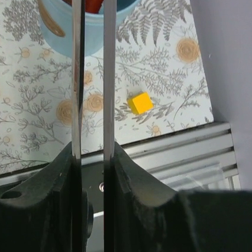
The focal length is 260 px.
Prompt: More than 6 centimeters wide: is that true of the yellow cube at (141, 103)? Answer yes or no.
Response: No

